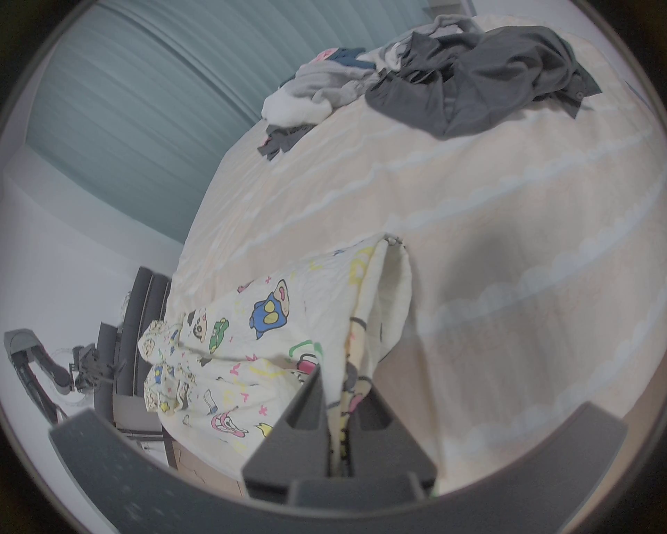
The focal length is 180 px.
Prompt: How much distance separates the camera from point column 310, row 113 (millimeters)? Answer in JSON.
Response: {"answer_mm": 299}

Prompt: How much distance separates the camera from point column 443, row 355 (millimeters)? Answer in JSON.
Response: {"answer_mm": 91}

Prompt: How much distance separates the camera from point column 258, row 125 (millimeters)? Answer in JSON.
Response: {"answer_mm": 812}

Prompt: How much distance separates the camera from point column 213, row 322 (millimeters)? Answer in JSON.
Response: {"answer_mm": 200}

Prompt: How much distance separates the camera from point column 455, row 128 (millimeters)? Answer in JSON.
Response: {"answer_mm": 133}

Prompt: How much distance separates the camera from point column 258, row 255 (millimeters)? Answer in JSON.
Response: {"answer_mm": 233}

